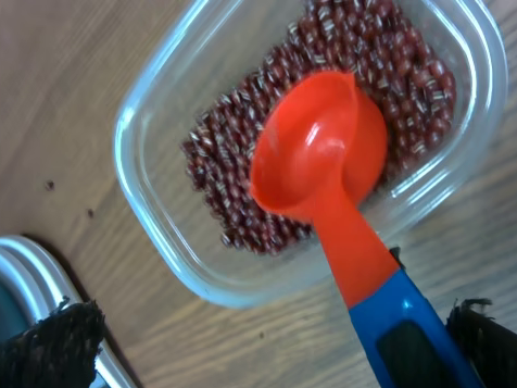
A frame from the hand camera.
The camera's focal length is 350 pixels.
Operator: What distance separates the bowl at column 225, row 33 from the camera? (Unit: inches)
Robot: around 6.0 inches
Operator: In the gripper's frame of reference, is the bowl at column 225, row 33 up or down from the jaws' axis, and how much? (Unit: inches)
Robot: 2.8 inches up
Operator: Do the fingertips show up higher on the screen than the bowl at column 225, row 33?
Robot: no
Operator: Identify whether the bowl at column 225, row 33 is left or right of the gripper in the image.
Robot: left
